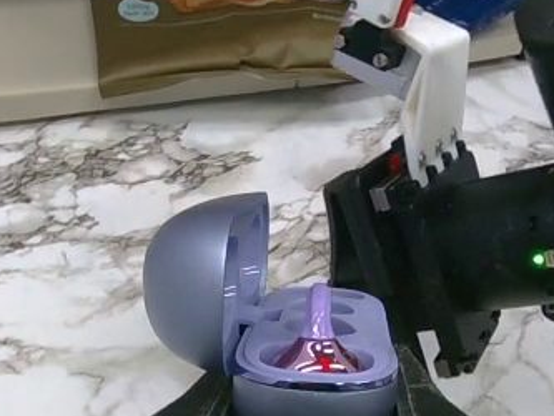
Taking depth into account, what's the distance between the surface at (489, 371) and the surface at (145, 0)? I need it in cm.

35.0 centimetres

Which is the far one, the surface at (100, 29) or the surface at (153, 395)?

the surface at (100, 29)

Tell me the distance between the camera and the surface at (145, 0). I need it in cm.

49.0 centimetres

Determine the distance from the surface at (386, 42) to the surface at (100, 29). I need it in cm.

27.7 centimetres

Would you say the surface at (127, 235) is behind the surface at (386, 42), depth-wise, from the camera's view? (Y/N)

Y

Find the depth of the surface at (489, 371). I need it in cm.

40.0 centimetres

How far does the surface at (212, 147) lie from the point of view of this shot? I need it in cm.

47.3 centimetres

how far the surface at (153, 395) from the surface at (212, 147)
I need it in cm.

18.8 centimetres

